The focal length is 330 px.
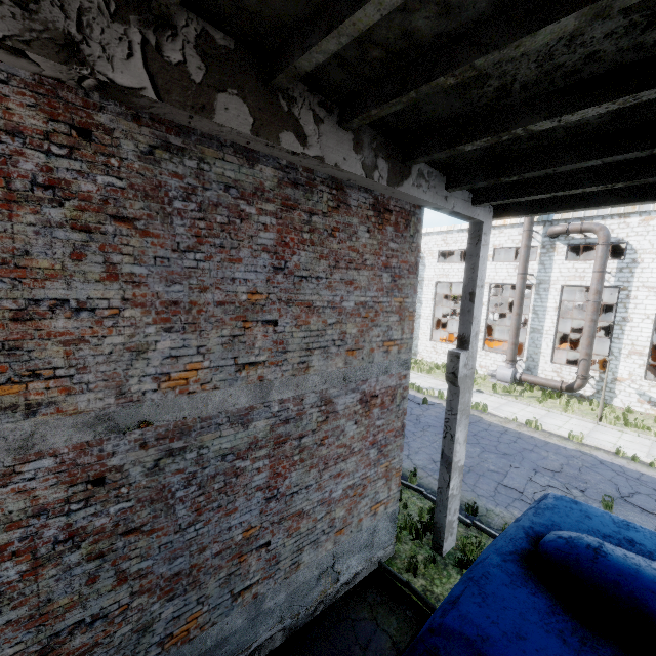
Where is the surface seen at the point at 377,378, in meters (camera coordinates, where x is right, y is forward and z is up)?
(0.97, 6.41, -0.99)

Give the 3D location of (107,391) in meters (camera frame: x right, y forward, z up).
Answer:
(-2.33, 3.46, -0.67)

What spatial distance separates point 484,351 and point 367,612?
72.3 feet

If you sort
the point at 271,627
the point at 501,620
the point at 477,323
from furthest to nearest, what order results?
the point at 477,323 → the point at 271,627 → the point at 501,620

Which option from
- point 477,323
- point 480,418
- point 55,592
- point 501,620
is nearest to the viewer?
point 501,620

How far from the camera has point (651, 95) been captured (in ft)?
9.69

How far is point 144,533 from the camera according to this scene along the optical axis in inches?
154

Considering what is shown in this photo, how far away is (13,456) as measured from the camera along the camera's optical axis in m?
3.05

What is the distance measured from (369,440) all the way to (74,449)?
15.6 ft

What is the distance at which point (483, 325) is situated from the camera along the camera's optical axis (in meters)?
24.9

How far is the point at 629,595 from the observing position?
2.43 metres

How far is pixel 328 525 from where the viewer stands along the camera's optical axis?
19.8 feet

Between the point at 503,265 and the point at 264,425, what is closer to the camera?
the point at 264,425

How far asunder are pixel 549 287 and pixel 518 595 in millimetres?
23388

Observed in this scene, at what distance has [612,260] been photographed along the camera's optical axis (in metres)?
19.1

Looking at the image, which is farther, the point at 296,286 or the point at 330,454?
the point at 330,454

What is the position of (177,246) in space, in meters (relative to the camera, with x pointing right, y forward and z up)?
(-1.71, 3.73, 0.93)

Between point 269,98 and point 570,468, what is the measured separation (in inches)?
575

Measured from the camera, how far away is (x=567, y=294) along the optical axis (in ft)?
182

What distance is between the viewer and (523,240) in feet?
70.3

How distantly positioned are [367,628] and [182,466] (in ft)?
15.9

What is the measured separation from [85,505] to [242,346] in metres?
2.36

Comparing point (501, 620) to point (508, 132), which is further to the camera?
point (508, 132)
